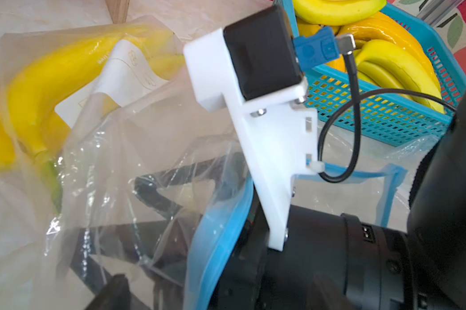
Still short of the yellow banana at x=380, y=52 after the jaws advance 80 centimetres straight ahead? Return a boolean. false
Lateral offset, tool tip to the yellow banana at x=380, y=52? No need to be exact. Maybe 24 centimetres to the right.
